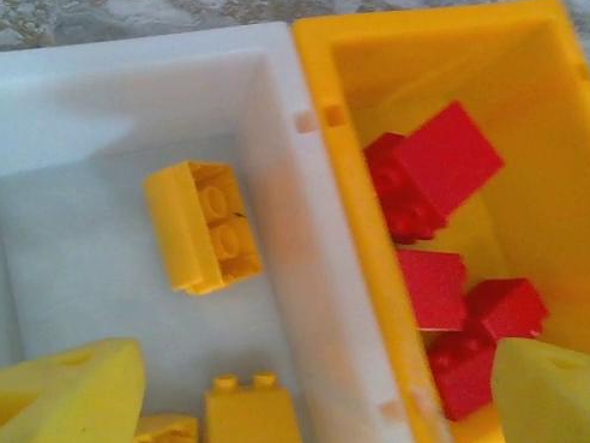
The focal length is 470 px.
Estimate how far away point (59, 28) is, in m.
0.208
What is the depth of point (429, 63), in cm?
19.5
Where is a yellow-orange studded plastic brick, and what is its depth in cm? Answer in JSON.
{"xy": [200, 220], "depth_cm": 17.1}
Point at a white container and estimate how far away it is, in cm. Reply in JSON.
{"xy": [43, 139], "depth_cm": 16.4}
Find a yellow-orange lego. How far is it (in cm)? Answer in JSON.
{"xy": [251, 433], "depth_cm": 16.7}
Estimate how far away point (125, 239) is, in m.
0.194
